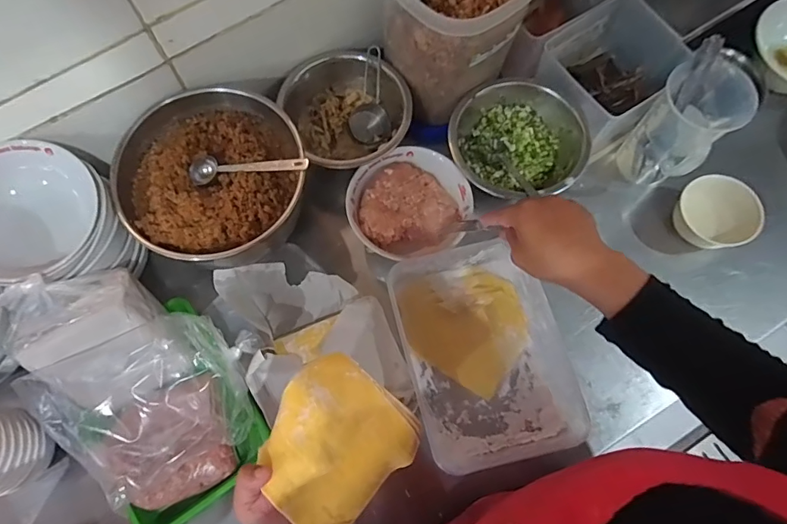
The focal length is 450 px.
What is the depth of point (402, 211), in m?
0.542
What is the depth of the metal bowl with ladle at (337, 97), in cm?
58.3
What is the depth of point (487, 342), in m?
0.494
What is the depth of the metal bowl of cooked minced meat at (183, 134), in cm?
53.1
